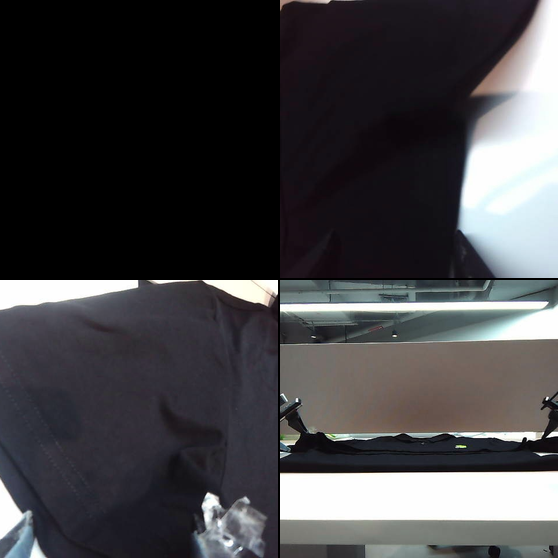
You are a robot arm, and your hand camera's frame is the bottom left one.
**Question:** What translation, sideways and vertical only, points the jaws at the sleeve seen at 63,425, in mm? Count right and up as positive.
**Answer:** -25, +19

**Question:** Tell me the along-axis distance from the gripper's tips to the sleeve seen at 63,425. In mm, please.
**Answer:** 39

